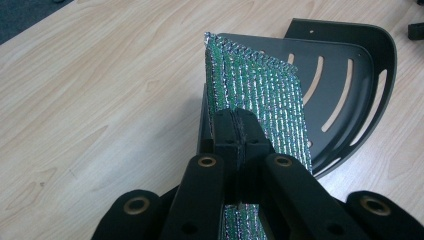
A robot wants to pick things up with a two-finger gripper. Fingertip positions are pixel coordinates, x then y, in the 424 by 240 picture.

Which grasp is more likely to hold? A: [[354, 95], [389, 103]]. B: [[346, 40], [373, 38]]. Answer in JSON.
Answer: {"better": "A", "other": "finger_hits_object"}

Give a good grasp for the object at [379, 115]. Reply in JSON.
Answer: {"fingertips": [[354, 95], [392, 95]]}

